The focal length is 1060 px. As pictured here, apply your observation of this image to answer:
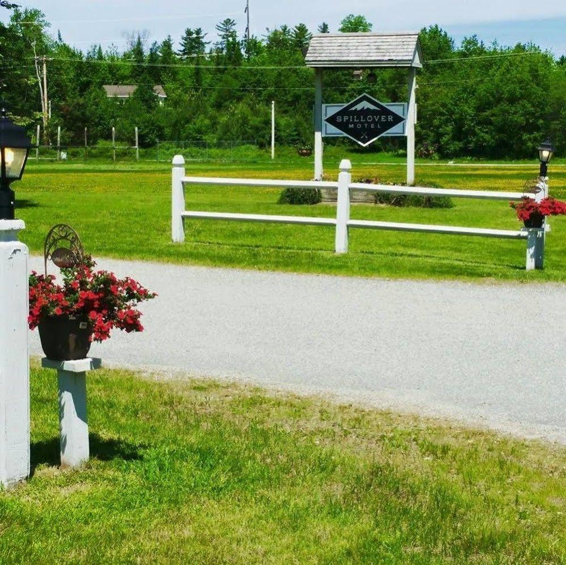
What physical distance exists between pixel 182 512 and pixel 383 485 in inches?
41.9

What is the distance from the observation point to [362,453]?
586cm

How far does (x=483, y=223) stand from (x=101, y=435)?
1512 centimetres

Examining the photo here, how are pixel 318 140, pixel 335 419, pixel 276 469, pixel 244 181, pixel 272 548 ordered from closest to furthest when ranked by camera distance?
pixel 272 548
pixel 276 469
pixel 335 419
pixel 244 181
pixel 318 140

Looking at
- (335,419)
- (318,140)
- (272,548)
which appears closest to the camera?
(272,548)

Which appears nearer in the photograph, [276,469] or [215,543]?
[215,543]

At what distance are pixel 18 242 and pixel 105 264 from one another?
879 cm

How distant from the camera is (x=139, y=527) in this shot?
458cm

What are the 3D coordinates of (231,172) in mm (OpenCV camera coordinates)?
(-2284, -4856, 47125)

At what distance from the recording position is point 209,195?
95.1 feet

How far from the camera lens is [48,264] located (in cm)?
1365

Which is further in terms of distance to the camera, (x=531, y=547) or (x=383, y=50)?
(x=383, y=50)

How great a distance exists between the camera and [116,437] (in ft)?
19.4

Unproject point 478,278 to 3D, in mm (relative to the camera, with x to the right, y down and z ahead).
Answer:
(2341, -44, 12742)

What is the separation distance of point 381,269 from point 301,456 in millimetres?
7798

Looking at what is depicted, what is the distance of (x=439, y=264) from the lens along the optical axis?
45.6 feet

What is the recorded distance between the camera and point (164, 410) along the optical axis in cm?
661

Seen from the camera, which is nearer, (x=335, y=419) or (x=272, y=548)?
(x=272, y=548)

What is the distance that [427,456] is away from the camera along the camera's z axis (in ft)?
19.2

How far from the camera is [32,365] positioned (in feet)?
26.0

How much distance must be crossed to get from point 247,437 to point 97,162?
2329 inches

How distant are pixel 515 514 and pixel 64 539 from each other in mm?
2051

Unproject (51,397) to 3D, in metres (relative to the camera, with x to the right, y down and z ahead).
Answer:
(-1.50, 0.74, 6.87)
